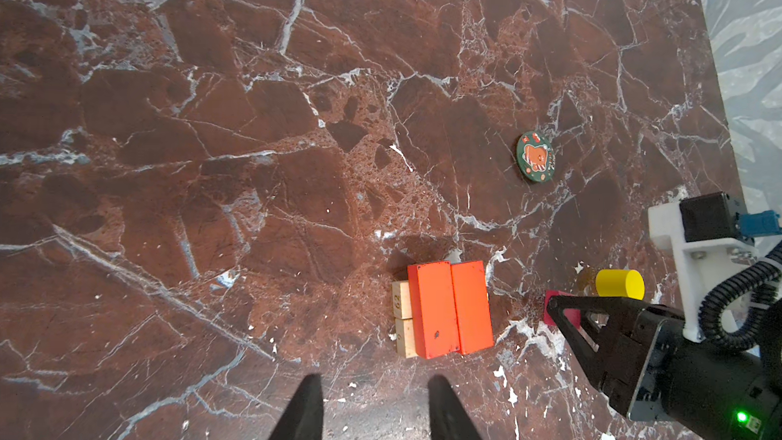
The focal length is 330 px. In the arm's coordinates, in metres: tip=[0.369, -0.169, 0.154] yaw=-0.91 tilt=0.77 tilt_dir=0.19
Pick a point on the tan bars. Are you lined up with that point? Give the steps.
Tan bars: pixel (402, 316)
Going straight down, the gripper lands at: (289, 331)
Gap right in the image ≈ 0.078 m
Gap up in the image ≈ 0.007 m
Image right, in the arm's axes = (cos(yaw), sin(yaw)) = (cos(-0.91), sin(-0.91)) = (0.614, -0.790)
Image up, in the arm's axes = (-sin(yaw), cos(yaw)) = (0.790, 0.614)
Move = gap right × image right + gap up × image up = 0.078 × (0.614, -0.790) + 0.007 × (0.790, 0.614) = (0.053, -0.057) m
New position = tip + move = (0.369, -0.169) + (0.053, -0.057) = (0.422, -0.226) m
Distance to move = √(0.053² + (-0.057)²) = 0.078 m
Lined up (within 0.02 m)? 0.078 ≥ 0.02, so no
